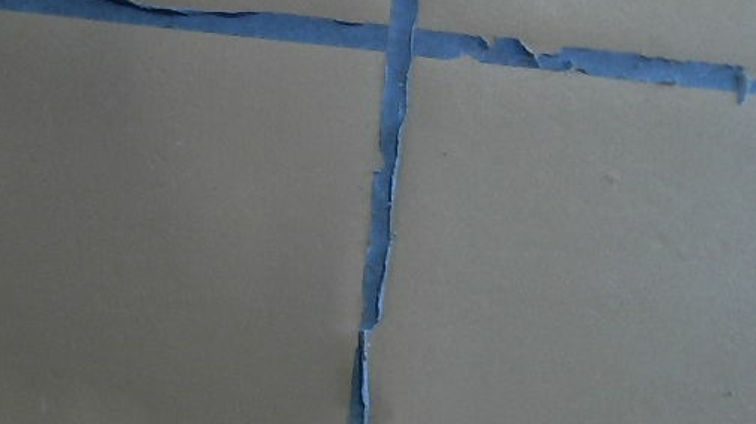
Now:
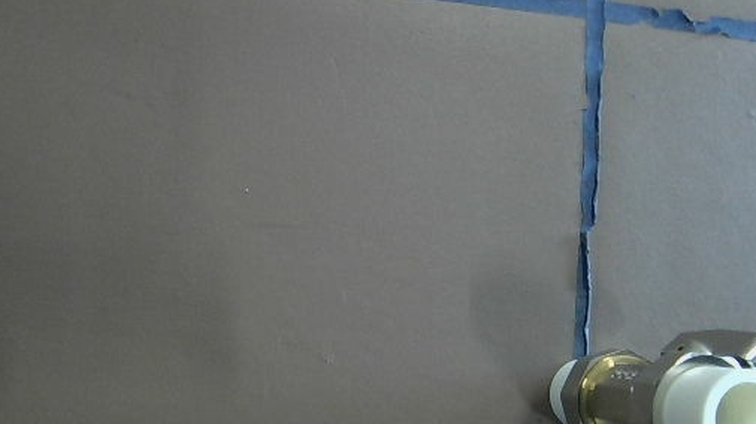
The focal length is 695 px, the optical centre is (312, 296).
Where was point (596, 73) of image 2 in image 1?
[395, 125]
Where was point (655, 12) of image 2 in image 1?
[482, 42]
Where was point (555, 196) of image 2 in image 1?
[327, 284]
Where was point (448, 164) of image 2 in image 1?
[190, 242]
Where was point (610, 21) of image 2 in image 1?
[419, 55]
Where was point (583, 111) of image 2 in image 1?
[373, 174]
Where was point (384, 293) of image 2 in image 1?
[98, 401]
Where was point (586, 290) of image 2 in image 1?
[361, 406]
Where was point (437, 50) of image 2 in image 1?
[183, 94]
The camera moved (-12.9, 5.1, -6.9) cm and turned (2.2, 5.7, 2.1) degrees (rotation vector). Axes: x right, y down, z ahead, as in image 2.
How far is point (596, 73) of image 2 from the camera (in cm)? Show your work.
Match in image 1: (395, 125)
Lens distortion: small
Without the rotation = (395, 125) rotated by (-2.2, -5.7, -2.1) degrees = (319, 152)
Shift in x = 319 - 596 = -277 px
Pixels from centre = 319 - 312 = 7 px
Depth = (focal length * move right - pixels from centre * move ahead) / shift = (695 * (-12.9) - 7 * (-6.9)) / (-277) = (-8965.5 - (-48.3)) / (-277) = -8917.2 / (-277) = 32.2 cm
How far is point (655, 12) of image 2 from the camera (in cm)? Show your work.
Match in image 1: (482, 42)
Lens distortion: small
Without the rotation = (482, 42) rotated by (-2.2, -5.7, -2.1) degrees = (400, 72)
Shift in x = 400 - 655 = -255 px
Pixels from centre = 400 - 312 = 88 px
Depth = (focal length * move right - pixels from centre * move ahead) / shift = (695 * (-12.9) - 88 * (-6.9)) / (-255) = (-8965.5 - (-607.2)) / (-255) = -8358.3 / (-255) = 32.8 cm
